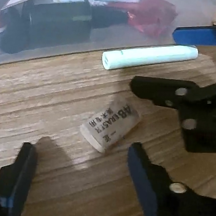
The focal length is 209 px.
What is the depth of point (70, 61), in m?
0.181
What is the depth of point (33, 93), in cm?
15.6
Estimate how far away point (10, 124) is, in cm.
13.8
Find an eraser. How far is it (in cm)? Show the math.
Location: (110, 126)
Edges: (100, 112), (122, 138)
Size in pixels = sqrt((122 - 100)^2 + (138 - 112)^2) = 34 px
Physical size: about 2.3 cm
Depth = focal length * physical size / size in pixels = 209 * 2.3 / 34 = 14.1 cm
